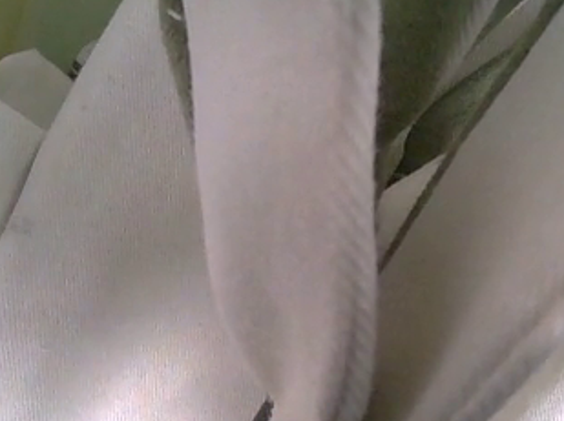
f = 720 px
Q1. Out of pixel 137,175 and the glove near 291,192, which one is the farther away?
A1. Pixel 137,175

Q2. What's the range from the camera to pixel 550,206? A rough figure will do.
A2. About 68 millimeters

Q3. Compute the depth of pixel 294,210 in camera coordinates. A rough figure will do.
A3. About 73 millimeters

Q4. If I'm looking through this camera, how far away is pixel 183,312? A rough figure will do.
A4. About 145 millimeters

